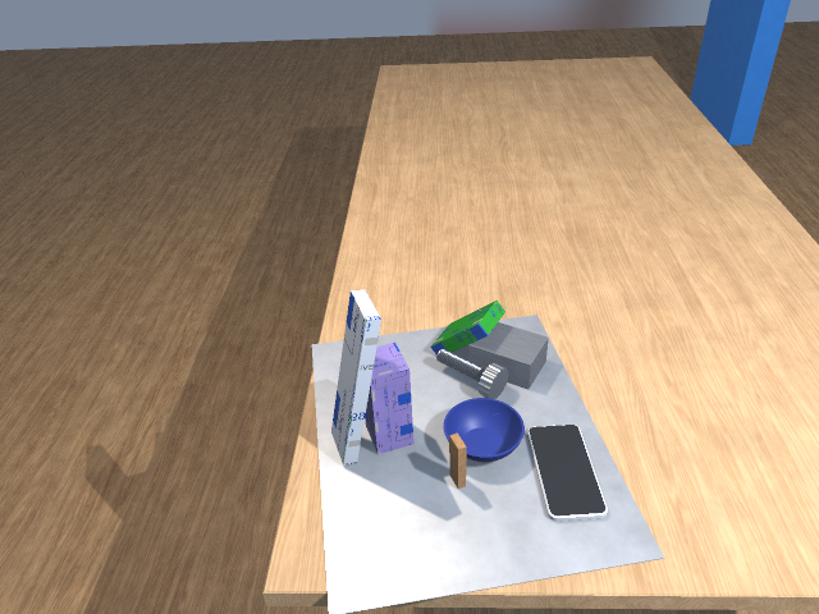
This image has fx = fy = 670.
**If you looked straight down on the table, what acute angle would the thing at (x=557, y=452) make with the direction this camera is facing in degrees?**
1 degree

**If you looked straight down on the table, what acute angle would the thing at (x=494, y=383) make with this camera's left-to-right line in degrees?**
40 degrees

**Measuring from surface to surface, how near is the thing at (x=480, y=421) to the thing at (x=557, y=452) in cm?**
2 cm

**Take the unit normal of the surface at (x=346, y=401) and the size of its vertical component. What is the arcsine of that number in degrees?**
12 degrees

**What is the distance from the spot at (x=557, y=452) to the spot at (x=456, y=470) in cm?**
14 cm

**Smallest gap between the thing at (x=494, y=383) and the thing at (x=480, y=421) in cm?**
2 cm

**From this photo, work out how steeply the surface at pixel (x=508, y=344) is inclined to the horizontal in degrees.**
0 degrees

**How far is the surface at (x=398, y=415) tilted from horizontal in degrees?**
90 degrees

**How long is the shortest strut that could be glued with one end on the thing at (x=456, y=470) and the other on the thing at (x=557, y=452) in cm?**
9 cm

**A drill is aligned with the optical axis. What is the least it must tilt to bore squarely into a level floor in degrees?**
54 degrees

